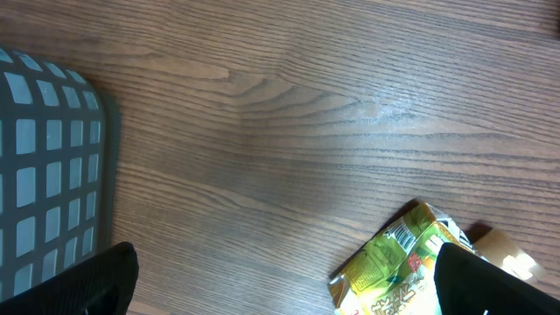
**Question:** Is the point at <493, 245> less than 40 centimetres from the camera? Reply YES or NO.
**Answer:** YES

**Question:** Pick the nearer of the point at <367, 266> and the point at <115, 186>.
**Answer:** the point at <367, 266>

**Question:** If you measured straight from the point at <493, 245> to the point at <346, 300> with a ruler, what would you get?
**Answer:** 15.8 centimetres

**Question:** Compute the depth difference, the point at <172, 302> minus the point at <87, 157>.
**Answer:** 7.6 centimetres

**Question:** Let me know the depth of the point at <346, 300>.
**Answer:** 26.4 centimetres

**Question:** I want to know how far the point at <303, 127> is from the camera.
**Answer:** 28.9 centimetres

